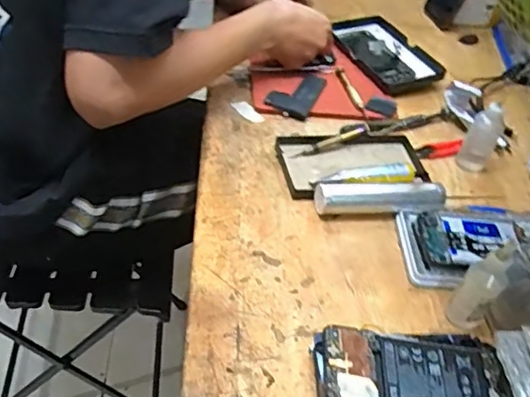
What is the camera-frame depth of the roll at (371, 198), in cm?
63.5
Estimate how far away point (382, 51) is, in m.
0.852
